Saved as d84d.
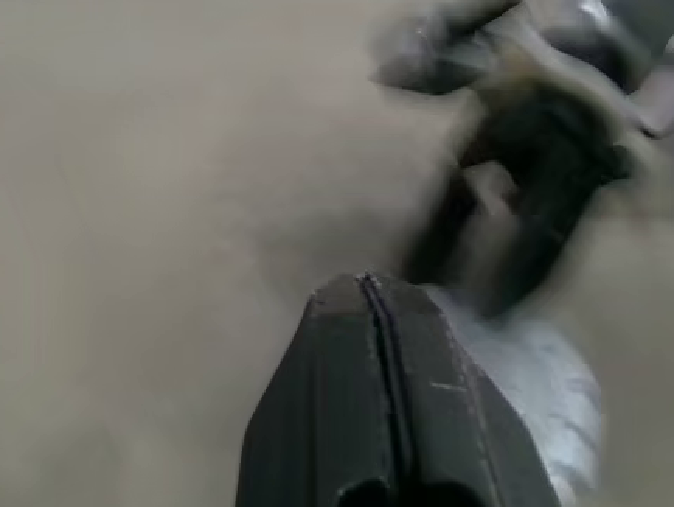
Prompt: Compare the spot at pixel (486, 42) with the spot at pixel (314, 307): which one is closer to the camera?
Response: It looks like the spot at pixel (314, 307) is nearer.

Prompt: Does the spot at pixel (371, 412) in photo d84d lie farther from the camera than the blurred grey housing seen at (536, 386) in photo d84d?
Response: no

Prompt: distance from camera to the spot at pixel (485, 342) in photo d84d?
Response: Roughly 25.9 centimetres from the viewpoint.

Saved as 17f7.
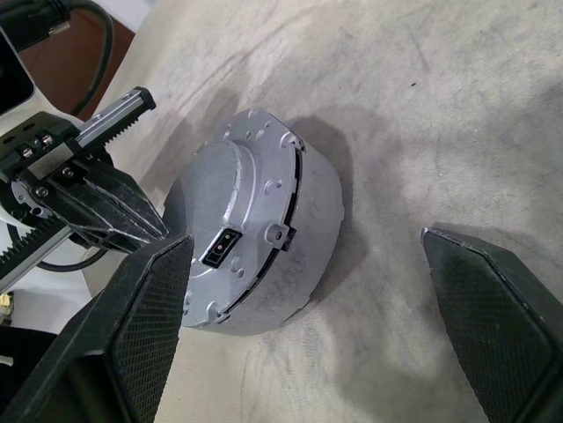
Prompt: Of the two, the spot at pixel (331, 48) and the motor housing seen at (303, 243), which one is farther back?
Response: The spot at pixel (331, 48) lies farther out.

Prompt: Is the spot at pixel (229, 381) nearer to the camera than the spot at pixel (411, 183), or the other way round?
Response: It looks like the spot at pixel (411, 183) is nearer.

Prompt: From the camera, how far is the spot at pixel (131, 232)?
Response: Somewhere near 13.7 centimetres.

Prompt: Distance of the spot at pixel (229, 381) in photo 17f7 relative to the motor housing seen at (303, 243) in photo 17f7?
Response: Somewhere around 8.3 centimetres.

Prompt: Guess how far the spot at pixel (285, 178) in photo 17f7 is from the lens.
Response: The spot at pixel (285, 178) in photo 17f7 sits about 11.3 centimetres away.

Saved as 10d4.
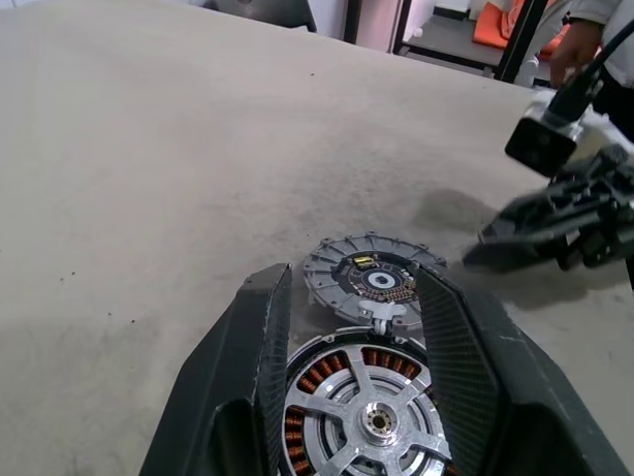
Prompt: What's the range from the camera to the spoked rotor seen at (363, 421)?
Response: That's 16.7 centimetres.

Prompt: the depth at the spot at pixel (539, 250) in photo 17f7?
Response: Somewhere near 9.1 centimetres.

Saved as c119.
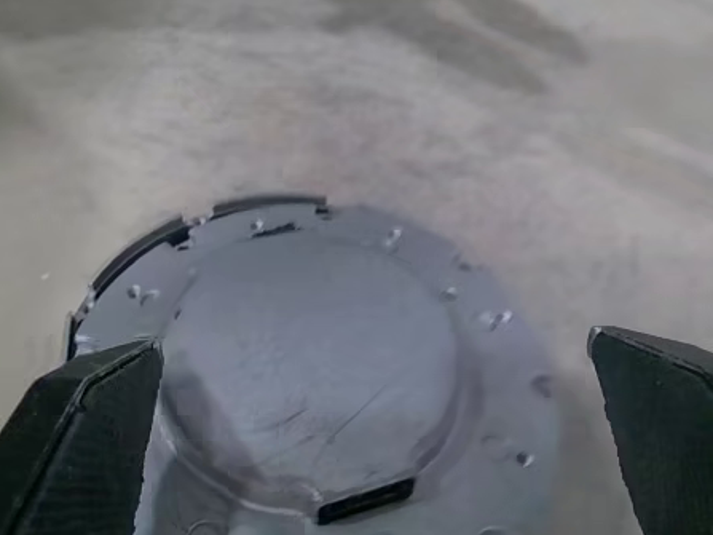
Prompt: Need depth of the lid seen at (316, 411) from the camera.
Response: About 10.5 centimetres.

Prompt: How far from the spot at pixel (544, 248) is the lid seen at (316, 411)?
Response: Looks like 10.5 centimetres.

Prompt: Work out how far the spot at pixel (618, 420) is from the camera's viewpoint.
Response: Around 9.6 centimetres.

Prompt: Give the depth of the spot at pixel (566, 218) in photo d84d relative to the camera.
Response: Depth: 25.6 centimetres.

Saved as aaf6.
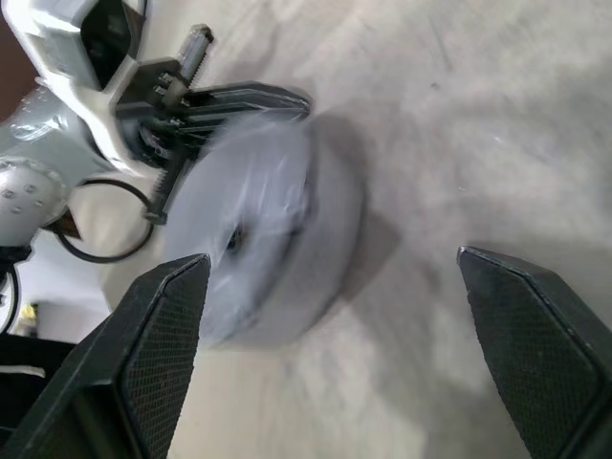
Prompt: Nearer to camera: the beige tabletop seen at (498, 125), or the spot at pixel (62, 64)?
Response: The nearer one is the beige tabletop seen at (498, 125).

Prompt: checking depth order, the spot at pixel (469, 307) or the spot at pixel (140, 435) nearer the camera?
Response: That would be the spot at pixel (140, 435).

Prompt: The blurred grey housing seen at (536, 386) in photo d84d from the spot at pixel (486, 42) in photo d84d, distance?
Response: About 14.4 centimetres apart.

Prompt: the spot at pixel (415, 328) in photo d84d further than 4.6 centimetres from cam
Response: yes

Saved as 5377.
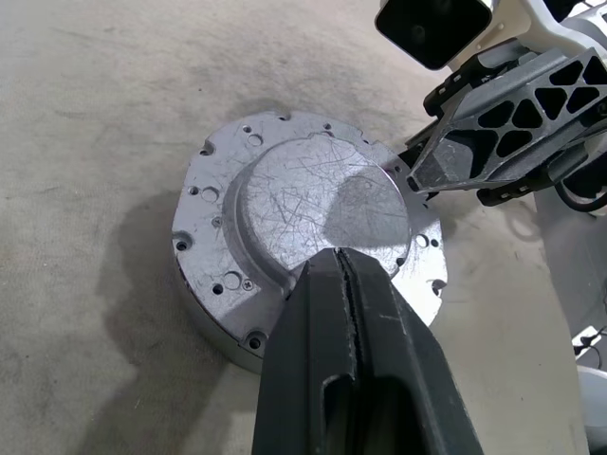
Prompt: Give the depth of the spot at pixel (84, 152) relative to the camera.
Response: Its depth is about 14.7 centimetres.

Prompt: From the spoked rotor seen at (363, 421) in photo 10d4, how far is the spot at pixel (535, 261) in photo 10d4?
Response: My estimate is 17.6 centimetres.

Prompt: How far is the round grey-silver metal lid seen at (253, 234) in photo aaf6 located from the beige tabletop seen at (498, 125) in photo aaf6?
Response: It comes to 7.6 centimetres.

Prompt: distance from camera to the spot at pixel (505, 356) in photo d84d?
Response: Roughly 25.3 centimetres.

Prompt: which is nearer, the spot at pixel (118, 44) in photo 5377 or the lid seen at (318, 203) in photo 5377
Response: Looks like the lid seen at (318, 203) in photo 5377.

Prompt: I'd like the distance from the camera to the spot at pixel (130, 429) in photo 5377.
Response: I'd estimate 9.7 centimetres.

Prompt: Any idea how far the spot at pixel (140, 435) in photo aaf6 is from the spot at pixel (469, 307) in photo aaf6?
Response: Best guess: 8.1 centimetres.

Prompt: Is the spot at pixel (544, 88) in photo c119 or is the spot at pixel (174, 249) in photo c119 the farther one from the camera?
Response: The spot at pixel (544, 88) in photo c119, I'd say.

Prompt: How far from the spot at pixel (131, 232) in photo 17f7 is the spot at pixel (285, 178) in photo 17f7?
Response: About 6.7 centimetres.

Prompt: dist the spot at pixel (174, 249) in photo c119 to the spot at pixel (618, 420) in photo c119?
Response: It's about 8.8 centimetres.

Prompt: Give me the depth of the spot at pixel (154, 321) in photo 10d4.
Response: It's 21.1 centimetres away.

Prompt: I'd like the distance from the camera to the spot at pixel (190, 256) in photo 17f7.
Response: Around 9.7 centimetres.

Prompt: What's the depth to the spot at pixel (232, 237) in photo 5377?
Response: About 11.0 centimetres.

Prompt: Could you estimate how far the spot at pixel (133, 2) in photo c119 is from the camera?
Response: The spot at pixel (133, 2) in photo c119 sits about 24.4 centimetres away.

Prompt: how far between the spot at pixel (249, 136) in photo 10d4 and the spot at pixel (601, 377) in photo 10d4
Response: That's roughly 31.0 centimetres.

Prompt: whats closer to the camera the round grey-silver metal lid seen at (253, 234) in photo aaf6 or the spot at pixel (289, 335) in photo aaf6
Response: It looks like the round grey-silver metal lid seen at (253, 234) in photo aaf6 is nearer.

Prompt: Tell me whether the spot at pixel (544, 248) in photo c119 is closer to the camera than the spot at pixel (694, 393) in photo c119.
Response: no

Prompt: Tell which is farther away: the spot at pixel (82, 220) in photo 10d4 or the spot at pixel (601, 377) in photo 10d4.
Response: The spot at pixel (82, 220) in photo 10d4 lies farther out.

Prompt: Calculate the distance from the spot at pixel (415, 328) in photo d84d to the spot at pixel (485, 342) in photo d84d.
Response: I'd say 19.4 centimetres.

